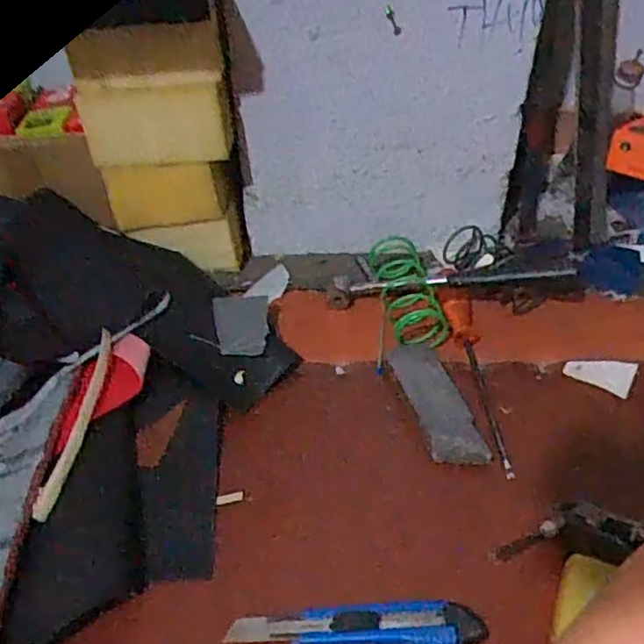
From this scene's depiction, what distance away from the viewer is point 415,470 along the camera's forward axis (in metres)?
0.603

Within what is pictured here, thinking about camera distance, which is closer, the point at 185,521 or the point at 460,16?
the point at 185,521

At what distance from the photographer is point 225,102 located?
2.343 ft

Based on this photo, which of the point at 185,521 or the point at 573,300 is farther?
the point at 573,300

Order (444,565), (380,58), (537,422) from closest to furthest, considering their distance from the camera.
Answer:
(444,565)
(537,422)
(380,58)

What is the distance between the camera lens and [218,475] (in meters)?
0.603

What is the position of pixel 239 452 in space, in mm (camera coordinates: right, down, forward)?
(-75, 118, 620)

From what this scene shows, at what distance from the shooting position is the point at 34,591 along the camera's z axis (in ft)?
1.712

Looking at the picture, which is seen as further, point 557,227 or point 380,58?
point 557,227

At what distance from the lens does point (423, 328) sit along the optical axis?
724 mm

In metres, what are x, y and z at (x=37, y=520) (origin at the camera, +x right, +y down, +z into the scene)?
(-0.230, 0.161, 0.555)

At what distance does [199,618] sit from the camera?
0.520 metres

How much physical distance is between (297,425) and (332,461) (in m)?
0.050

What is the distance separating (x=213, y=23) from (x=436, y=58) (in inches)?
9.05

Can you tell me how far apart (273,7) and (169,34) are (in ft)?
0.346

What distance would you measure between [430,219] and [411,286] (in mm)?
120

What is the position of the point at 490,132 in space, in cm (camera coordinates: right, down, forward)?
(18.7, -21.0, 76.3)

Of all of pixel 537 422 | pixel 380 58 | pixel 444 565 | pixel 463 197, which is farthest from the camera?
pixel 463 197

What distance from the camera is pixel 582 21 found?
2.592 feet

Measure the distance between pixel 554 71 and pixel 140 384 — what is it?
0.594 m

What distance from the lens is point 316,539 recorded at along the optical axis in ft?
1.845

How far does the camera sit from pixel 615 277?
79.7 centimetres

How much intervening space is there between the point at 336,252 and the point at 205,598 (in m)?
0.450
